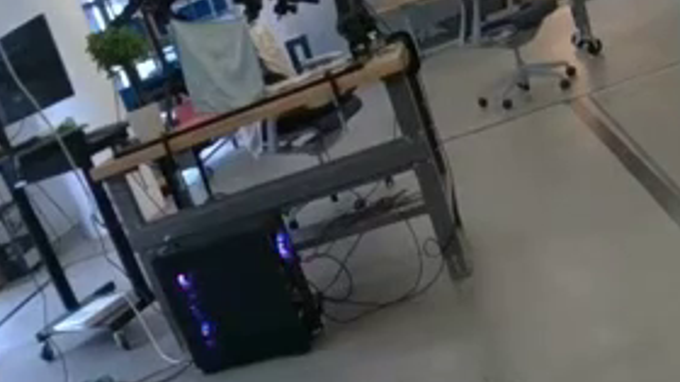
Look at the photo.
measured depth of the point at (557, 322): 2.33 m
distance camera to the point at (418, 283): 2.94 m
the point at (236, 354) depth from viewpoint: 2.81 m
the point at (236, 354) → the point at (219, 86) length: 0.96 m
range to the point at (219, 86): 2.83 m
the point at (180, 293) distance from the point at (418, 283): 0.87 m
